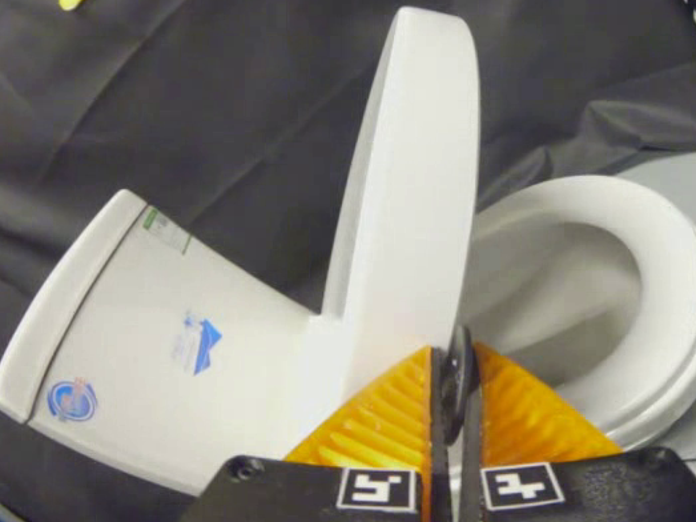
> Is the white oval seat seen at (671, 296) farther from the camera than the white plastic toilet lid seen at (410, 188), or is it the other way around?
The white oval seat.
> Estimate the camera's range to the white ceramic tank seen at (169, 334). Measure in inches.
17.2 inches.
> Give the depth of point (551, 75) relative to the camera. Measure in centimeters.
82.0 centimeters.
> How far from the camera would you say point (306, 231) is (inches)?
46.2 inches.
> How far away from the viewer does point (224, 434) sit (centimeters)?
40.0 centimeters.
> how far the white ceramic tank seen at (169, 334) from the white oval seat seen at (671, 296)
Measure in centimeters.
47.2 centimeters.
